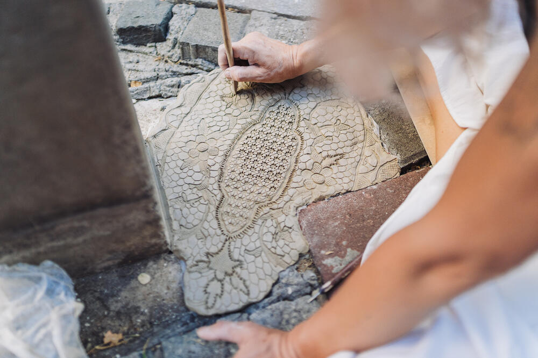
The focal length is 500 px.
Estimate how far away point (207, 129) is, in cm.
77.4
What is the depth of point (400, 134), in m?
0.772
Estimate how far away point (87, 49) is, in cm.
45.1
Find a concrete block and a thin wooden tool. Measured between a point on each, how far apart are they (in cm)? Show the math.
Concrete block: pixel (351, 221), depth ≈ 69.2 cm
Thin wooden tool: pixel (337, 278), depth ≈ 63.9 cm
Gap across the image ≈ 7.3 cm
Depth gap = 69.2 - 63.9 = 5.3 cm
Total distance = sqrt(gap across the image^2 + depth gap^2) = sqrt(7.3^2 + 5.3^2) = 9.0 cm
